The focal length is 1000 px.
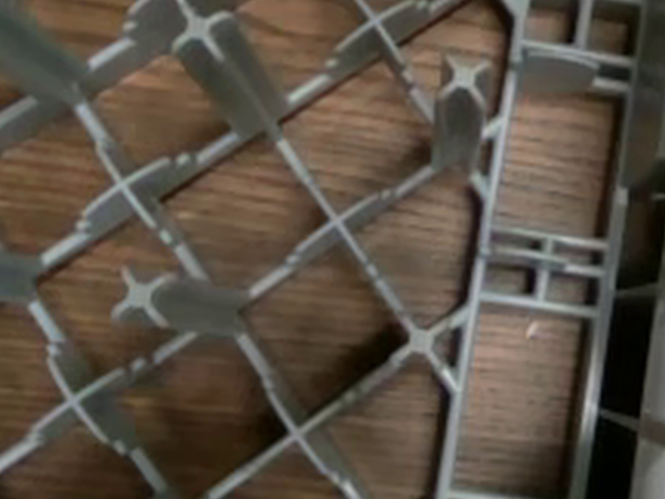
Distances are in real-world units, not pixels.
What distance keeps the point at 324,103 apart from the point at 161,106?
0.146 ft

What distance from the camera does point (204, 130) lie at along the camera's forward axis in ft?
0.97

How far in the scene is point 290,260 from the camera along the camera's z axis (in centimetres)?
26.5

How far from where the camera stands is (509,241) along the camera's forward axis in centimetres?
27.6

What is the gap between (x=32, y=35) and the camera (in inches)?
9.67

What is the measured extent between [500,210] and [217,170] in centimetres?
7.9

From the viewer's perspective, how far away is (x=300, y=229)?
290 mm

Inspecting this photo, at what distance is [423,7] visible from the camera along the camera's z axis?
0.27 metres

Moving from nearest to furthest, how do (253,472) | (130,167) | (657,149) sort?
1. (657,149)
2. (253,472)
3. (130,167)

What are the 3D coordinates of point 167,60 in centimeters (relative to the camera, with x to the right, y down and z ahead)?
(-4.4, -5.3, 29.8)

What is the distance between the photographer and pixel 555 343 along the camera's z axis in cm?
27.8

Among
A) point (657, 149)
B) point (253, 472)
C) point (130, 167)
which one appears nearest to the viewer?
point (657, 149)

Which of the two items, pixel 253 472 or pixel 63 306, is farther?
pixel 63 306

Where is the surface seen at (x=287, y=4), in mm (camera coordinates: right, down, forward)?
(-12, -70, 296)

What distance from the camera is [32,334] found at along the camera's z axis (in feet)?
0.96

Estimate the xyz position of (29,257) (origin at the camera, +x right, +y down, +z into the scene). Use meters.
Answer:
(-0.072, 0.001, 0.273)

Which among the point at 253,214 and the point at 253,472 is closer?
the point at 253,472

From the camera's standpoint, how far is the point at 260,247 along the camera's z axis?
0.955 feet

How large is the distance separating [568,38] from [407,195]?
0.07m

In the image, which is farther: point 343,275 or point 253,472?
point 343,275

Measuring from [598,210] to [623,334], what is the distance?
37 millimetres

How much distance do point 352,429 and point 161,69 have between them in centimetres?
11.4

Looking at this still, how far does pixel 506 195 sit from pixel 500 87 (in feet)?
0.10
